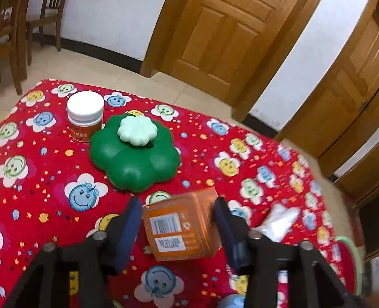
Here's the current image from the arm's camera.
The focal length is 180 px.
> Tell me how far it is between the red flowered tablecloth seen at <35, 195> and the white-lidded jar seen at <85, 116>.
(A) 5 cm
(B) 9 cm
B
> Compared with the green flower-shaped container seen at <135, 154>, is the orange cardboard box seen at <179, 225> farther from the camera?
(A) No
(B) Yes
A
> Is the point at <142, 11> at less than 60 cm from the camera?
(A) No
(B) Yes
A
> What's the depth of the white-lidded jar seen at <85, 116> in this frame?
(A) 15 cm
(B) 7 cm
A
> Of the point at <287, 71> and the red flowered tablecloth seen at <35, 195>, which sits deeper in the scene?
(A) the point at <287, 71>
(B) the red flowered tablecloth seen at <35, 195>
A
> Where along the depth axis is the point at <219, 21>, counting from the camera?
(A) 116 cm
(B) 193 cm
A
